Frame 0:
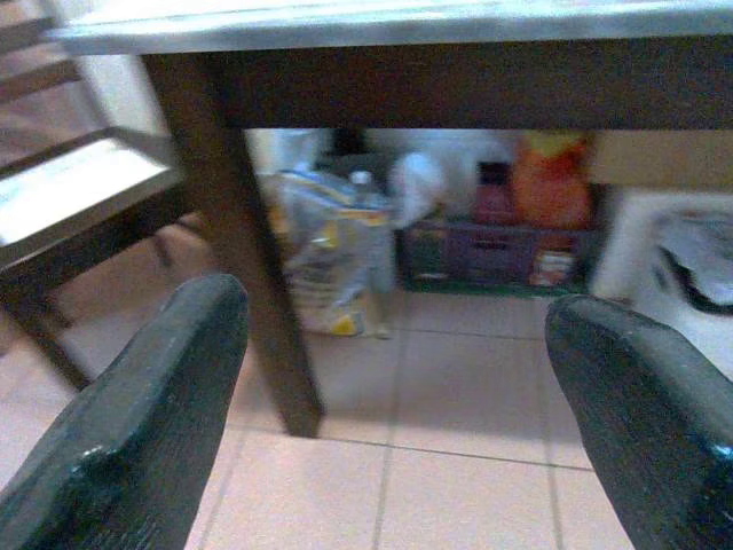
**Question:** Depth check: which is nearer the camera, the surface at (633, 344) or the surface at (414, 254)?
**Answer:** the surface at (633, 344)

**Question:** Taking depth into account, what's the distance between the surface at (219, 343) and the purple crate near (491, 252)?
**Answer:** about 39 in

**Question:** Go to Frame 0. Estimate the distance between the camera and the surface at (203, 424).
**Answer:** about 3 in

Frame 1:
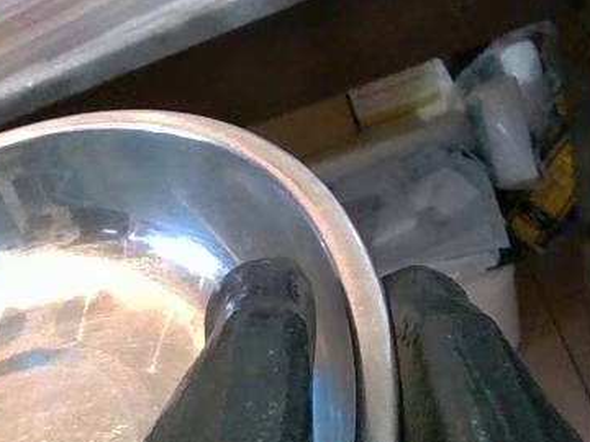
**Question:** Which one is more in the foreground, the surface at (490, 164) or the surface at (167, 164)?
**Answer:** the surface at (167, 164)

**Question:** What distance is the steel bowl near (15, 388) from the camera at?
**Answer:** about 6 in

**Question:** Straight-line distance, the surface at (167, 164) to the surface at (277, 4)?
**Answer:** about 9 in

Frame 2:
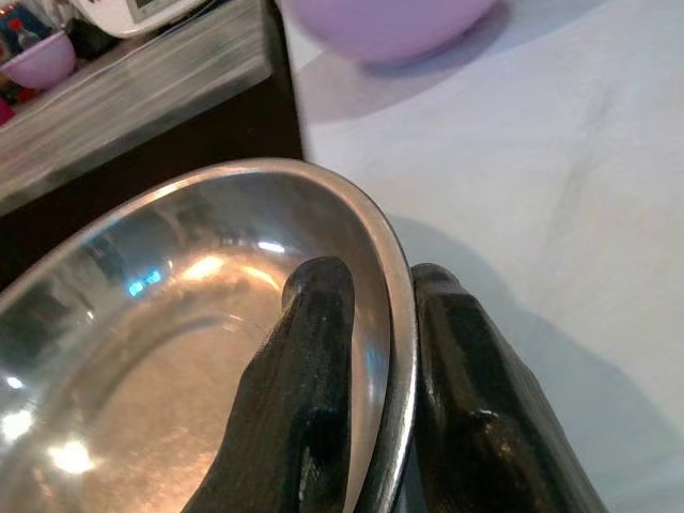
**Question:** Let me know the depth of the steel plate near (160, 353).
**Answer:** about 7 in

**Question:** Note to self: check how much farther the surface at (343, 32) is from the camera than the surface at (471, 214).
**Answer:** about 2 in

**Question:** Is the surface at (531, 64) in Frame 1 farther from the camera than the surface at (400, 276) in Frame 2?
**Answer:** yes

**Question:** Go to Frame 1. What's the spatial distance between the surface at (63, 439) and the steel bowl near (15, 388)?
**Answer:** about 1 in

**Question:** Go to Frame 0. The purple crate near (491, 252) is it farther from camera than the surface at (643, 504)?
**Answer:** yes

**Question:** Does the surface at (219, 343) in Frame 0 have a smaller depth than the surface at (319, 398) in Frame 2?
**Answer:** no

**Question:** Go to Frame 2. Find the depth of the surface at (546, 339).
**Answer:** about 4 in

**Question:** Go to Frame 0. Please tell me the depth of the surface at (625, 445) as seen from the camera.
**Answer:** about 3 in

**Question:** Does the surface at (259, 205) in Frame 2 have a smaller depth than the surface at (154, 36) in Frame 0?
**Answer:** yes

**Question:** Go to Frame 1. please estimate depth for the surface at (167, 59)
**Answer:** about 14 in

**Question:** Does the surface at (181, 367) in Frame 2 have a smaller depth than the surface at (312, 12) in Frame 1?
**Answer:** yes

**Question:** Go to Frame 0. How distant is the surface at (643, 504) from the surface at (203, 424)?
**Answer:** about 3 in

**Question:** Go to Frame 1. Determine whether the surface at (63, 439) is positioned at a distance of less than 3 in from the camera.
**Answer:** no

